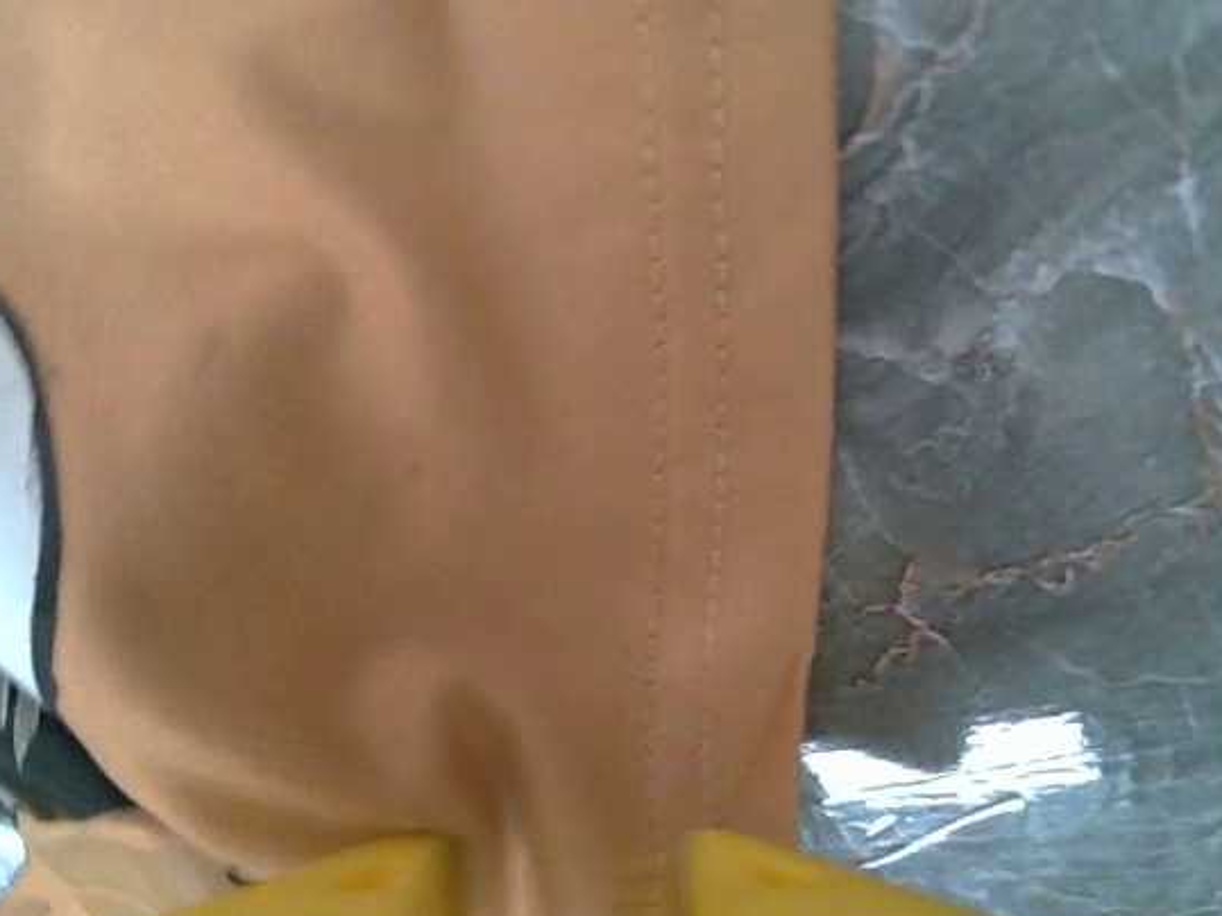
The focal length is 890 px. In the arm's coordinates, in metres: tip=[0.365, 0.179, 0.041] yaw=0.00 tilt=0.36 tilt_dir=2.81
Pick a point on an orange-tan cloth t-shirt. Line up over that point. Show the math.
Orange-tan cloth t-shirt: at (334, 372)
Where the gripper would land: (583, 844)
Gap right in the picture ~ -0.031 m
Gap up in the picture ~ 0.049 m
Picture right, in the arm's axes = (cos(yaw), sin(yaw)) = (cos(0.00), sin(0.00)) = (1.000, 0.000)
Picture up, in the arm's axes = (-sin(yaw), cos(yaw)) = (0.000, 1.000)
Move = gap right * picture right + gap up * picture up = -0.031 * (1.000, 0.000) + 0.049 * (0.000, 1.000) = (-0.031, 0.049) m
Target = tip + move = (0.365, 0.179) + (-0.031, 0.049) = (0.334, 0.228) m
Distance to move = sqrt((-0.031)**2 + 0.049**2) = 0.058 m
Already lined up (within 0.02 m)? 0.058 >= 0.02, so no
